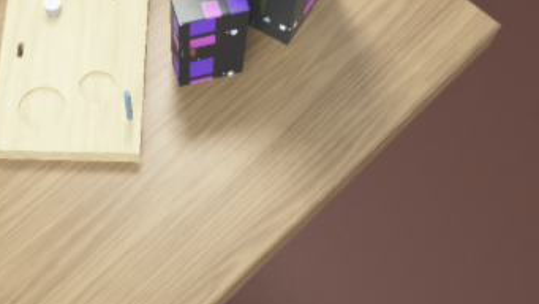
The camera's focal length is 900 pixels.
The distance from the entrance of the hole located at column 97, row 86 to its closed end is 0.3 cm.
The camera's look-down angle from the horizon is 66°.
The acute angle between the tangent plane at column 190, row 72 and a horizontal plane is 90°.
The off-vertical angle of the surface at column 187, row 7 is 90°.
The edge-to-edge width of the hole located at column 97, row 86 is 2.4 cm.
